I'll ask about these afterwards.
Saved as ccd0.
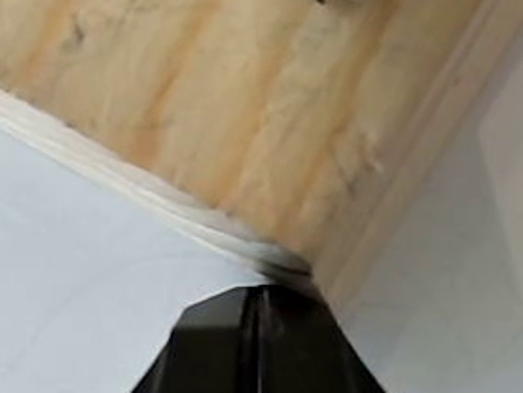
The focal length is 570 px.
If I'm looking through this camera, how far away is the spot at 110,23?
9.1 cm

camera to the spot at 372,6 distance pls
8.8 cm

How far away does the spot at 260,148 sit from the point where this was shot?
8.0 cm

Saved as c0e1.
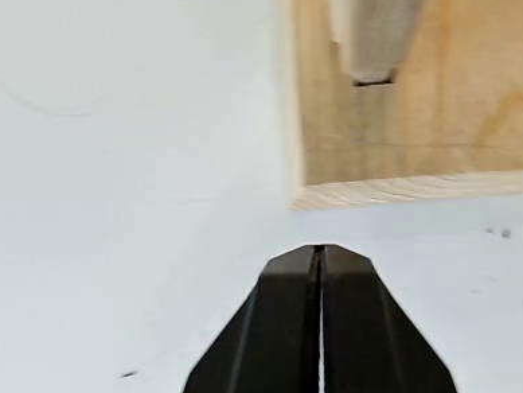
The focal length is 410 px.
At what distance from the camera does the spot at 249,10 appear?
16.4 cm

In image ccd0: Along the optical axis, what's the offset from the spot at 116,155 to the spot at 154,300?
2.3 cm

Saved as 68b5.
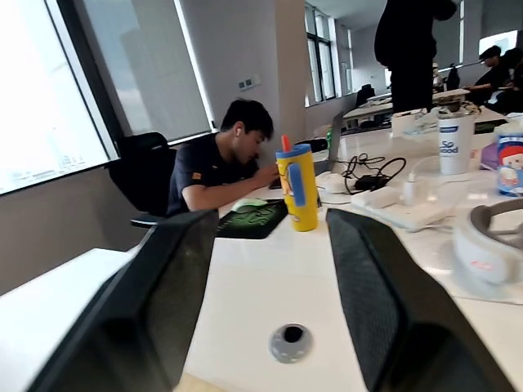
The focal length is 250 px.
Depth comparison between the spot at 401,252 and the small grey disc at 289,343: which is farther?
the small grey disc at 289,343

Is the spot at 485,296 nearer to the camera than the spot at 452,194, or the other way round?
the spot at 485,296

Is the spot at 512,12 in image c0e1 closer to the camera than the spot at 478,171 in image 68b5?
yes

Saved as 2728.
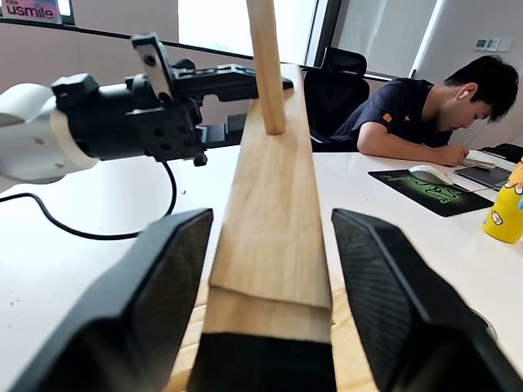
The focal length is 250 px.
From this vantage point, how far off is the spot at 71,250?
31.1 cm

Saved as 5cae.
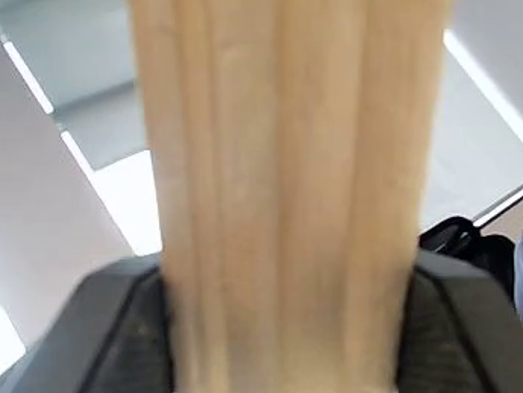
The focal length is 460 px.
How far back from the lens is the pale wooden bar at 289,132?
6.9 cm

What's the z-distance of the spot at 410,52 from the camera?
6.8 cm

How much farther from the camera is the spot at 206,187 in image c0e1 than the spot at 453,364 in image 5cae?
8.1 cm

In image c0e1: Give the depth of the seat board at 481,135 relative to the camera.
13.1 cm

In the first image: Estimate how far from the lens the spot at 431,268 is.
10.9 cm

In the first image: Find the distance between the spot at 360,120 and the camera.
8.1 cm

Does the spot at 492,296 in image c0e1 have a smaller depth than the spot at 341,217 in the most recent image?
no

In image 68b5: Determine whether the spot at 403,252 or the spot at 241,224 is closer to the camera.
the spot at 403,252

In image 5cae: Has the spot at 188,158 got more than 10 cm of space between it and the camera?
no

